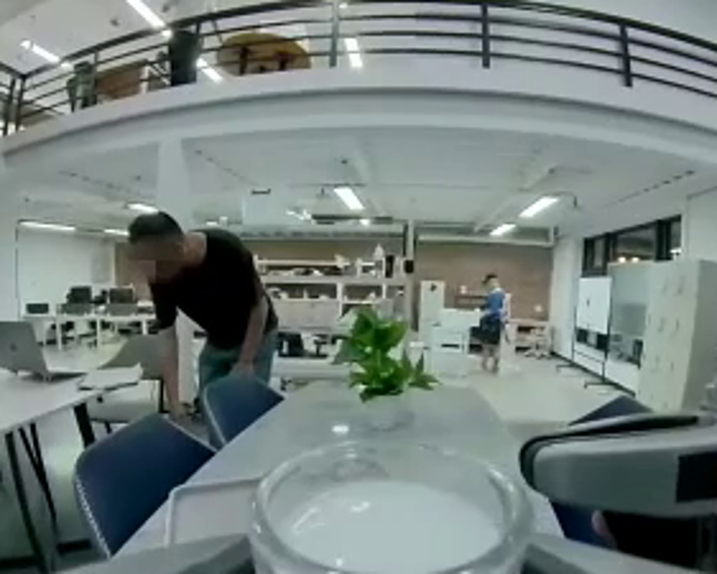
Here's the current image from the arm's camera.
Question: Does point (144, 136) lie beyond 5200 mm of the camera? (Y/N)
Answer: N

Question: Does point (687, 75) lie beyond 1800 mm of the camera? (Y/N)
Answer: Y

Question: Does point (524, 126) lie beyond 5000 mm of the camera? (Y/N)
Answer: N

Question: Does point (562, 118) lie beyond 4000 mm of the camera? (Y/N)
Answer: N

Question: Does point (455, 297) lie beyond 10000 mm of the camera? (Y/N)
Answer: N

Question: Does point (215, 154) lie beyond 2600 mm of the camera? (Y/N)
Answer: Y

